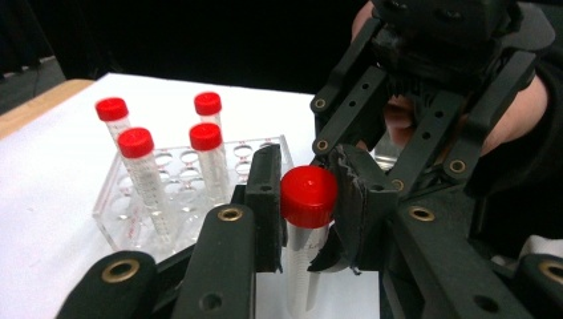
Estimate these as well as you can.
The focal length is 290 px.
Q1. Find the true width of the red screw cap located at column 112, row 109.
A1. 20 millimeters

Q2. Estimate the camera's range to the red screw cap located at column 112, row 109.
A2. 216 millimeters

